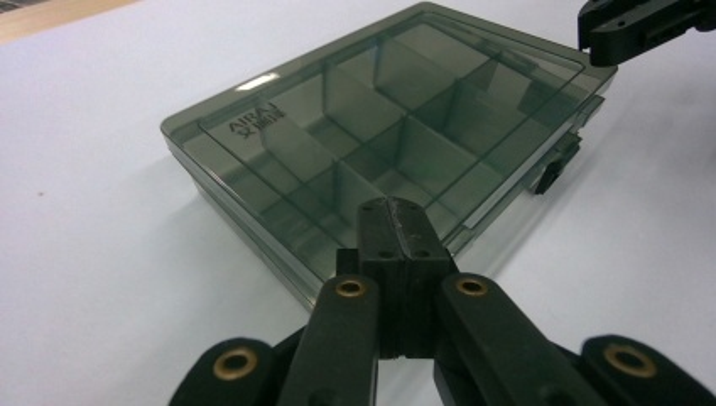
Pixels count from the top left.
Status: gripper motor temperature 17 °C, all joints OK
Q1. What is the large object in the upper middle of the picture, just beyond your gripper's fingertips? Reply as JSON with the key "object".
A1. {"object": "clear plastic compartment box"}

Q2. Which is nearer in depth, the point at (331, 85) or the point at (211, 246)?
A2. The point at (211, 246) is nearer the lens.

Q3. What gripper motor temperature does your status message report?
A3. 17 °C

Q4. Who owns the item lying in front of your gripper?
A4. Can't tell from the photo.

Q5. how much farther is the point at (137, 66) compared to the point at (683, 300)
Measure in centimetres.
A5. Around 8.0 centimetres deeper.

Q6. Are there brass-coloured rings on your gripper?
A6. Yes, there are brass-coloured rings on the gripper's black joints.

